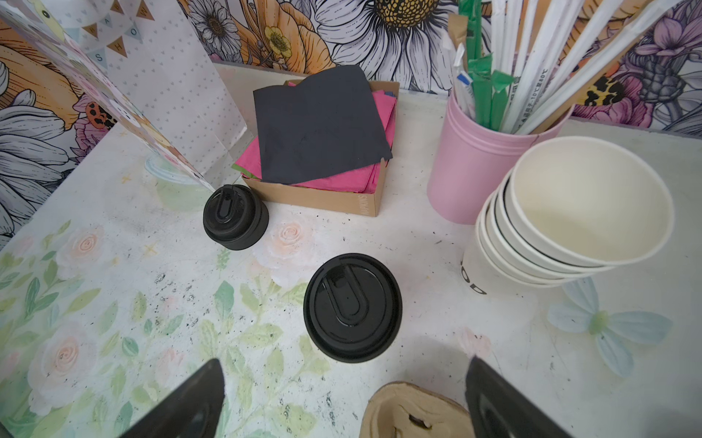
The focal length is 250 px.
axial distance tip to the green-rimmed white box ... not in frame
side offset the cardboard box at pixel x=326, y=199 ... left: 3 cm
